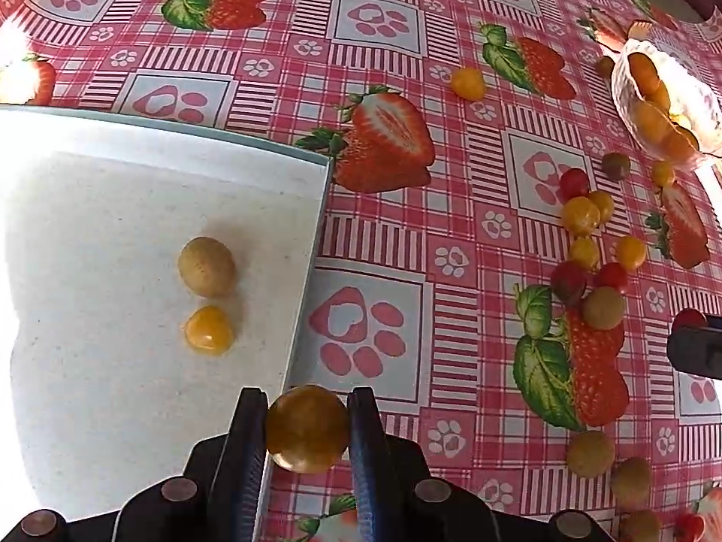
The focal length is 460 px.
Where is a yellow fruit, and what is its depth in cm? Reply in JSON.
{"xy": [309, 419], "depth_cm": 11.2}
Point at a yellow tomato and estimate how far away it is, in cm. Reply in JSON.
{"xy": [580, 215], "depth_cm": 24.3}
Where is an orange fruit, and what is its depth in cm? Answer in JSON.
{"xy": [467, 83], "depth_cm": 28.1}
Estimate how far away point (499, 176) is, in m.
0.27
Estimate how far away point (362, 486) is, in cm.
8.6
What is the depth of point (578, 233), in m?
0.25
